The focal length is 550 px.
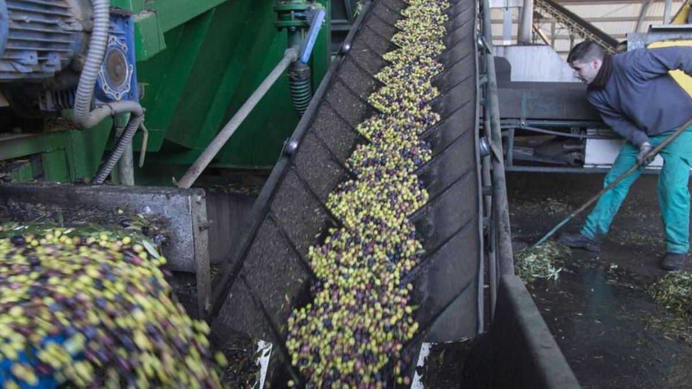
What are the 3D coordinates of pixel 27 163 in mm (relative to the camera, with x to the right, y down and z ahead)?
(-1300, -127, 2238)

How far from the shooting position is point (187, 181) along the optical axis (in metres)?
2.62

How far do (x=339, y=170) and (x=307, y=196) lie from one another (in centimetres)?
28

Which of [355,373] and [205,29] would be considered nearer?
[355,373]

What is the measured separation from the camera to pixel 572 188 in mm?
5500

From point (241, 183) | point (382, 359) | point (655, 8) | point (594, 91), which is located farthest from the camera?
point (655, 8)

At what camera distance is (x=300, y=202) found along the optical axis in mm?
2623

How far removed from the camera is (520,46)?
549 cm

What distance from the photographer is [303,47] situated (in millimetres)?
3668

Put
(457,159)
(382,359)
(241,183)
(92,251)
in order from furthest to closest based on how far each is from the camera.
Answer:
1. (241,183)
2. (457,159)
3. (382,359)
4. (92,251)

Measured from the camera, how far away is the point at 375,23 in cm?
418

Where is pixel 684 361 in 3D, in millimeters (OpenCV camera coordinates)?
(1606, 791, 2605)

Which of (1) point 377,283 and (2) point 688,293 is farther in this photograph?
(2) point 688,293

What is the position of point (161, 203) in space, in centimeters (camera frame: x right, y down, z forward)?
(-65, 3, 192)

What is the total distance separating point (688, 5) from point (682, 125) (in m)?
3.19

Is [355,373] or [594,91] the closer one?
[355,373]

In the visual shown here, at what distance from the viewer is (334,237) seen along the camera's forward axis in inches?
96.5

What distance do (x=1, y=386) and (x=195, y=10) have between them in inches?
85.7

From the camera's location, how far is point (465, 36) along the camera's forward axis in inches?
150

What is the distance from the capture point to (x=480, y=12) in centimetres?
422

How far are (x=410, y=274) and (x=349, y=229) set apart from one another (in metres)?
0.38

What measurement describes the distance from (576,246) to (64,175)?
11.0 ft

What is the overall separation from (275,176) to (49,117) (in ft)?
3.26
